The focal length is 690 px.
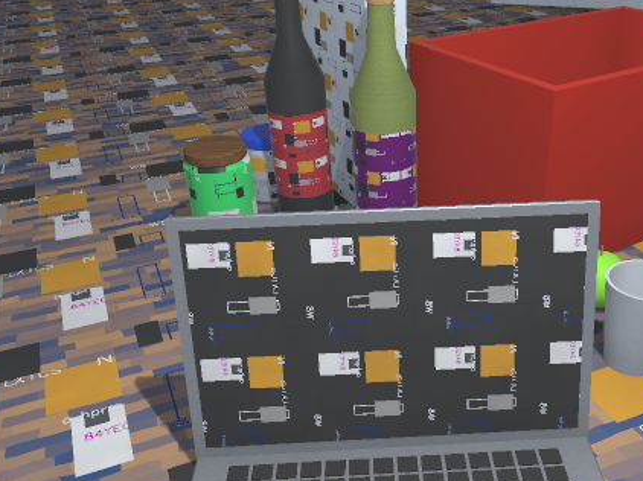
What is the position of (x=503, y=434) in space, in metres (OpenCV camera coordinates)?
(0.148, 0.158, 0.540)

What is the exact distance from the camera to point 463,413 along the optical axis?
53.8 cm

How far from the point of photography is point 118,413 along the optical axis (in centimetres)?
63.4

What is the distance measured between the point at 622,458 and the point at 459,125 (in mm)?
441

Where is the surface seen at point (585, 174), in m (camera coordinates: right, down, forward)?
(0.289, -0.072, 0.738)

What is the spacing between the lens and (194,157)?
0.84 m

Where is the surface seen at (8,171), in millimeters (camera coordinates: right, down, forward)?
(-497, -107, 1185)

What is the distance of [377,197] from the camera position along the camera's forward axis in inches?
32.78

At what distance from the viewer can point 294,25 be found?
84.6cm

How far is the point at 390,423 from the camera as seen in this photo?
543 mm

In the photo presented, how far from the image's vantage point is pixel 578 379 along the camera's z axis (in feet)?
1.73

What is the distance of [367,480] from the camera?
51.8 cm

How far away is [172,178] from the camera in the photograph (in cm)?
111.5
